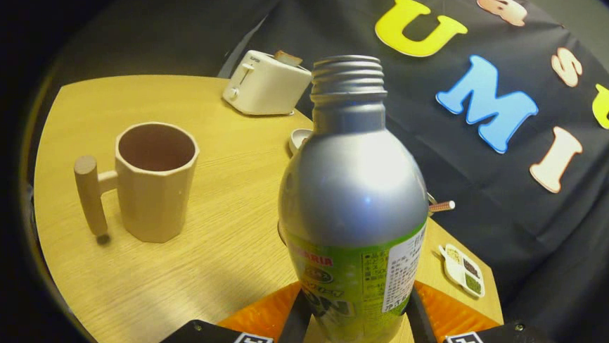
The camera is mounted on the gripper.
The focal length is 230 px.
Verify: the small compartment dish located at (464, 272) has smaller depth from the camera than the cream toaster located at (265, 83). Yes
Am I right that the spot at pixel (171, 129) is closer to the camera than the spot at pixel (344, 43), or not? Yes
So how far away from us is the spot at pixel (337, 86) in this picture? Roughly 76mm
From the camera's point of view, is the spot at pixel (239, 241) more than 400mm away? No
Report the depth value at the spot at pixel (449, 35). Roughly 546mm
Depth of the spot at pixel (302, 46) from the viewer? Roughly 796mm
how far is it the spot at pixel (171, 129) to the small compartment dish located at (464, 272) Roughly 562mm
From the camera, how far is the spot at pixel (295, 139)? Roughly 519mm
